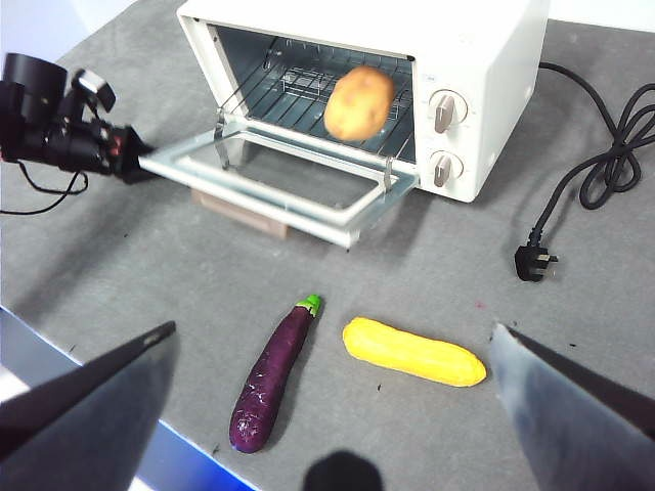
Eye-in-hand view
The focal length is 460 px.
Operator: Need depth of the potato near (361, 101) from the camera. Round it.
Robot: 47 centimetres or so.
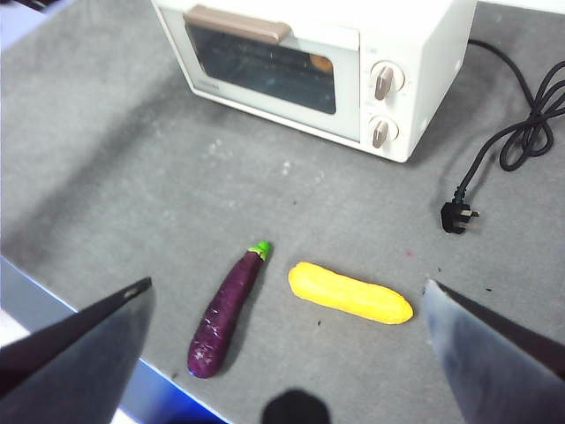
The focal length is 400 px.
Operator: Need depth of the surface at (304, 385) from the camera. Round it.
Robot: 40 centimetres or so.
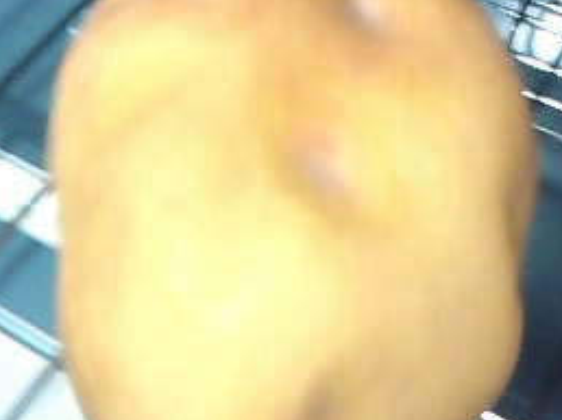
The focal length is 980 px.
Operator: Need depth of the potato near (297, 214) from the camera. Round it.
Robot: 11 centimetres or so.
